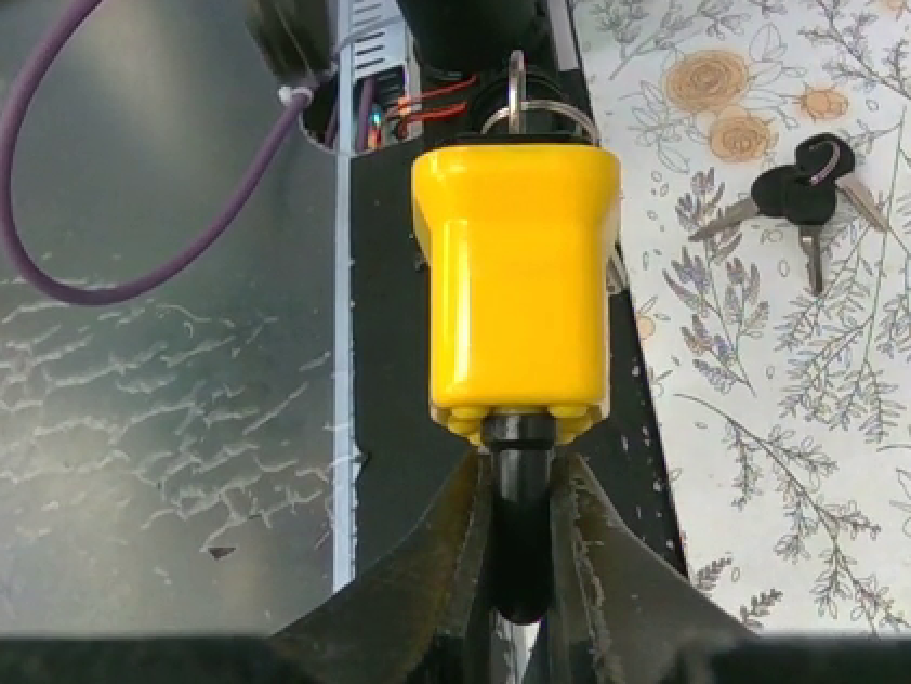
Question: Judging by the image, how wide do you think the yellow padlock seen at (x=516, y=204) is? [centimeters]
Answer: 2.2

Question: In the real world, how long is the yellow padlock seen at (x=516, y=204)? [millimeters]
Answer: 34

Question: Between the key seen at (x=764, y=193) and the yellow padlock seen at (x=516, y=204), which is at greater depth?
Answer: key

